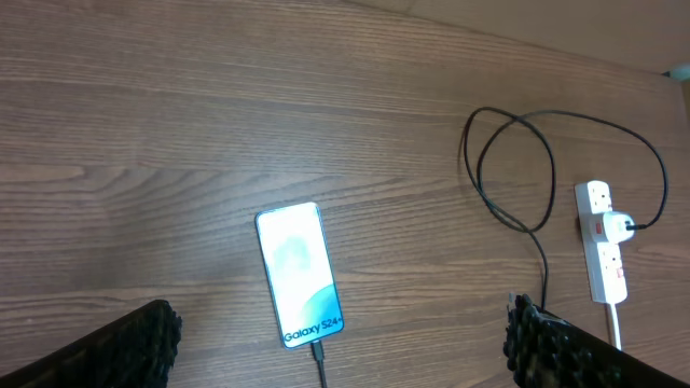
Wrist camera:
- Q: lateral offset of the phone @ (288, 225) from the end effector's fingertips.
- Close to 0.07 m to the left.
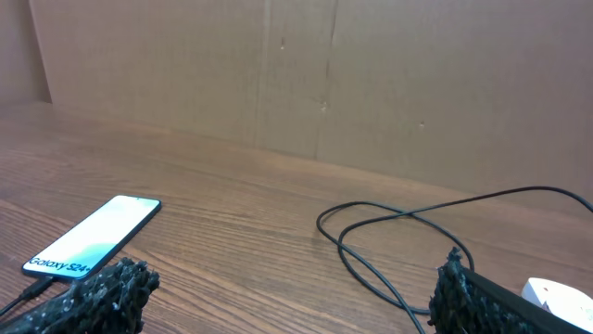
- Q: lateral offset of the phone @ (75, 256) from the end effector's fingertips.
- Close to 0.25 m to the left.
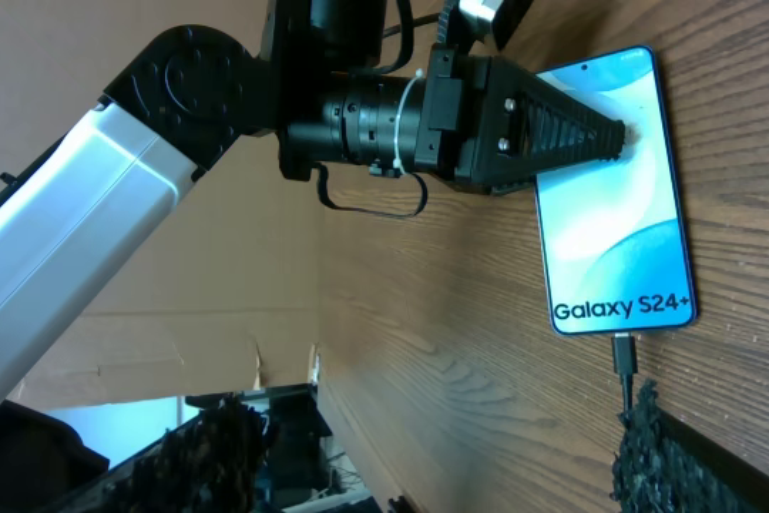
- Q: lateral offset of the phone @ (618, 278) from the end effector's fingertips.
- Close to 0.10 m to the right.
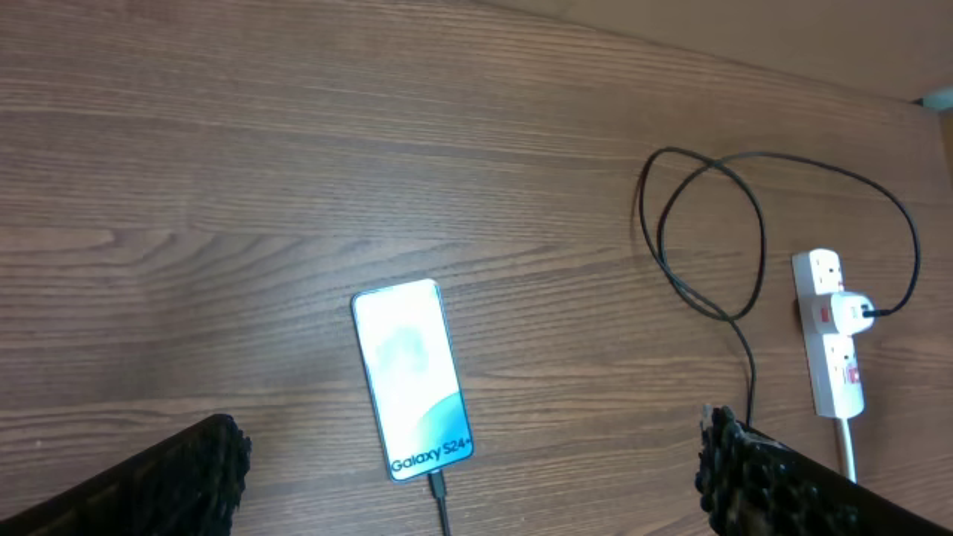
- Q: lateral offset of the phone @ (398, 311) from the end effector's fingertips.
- Close to 0.07 m to the left.
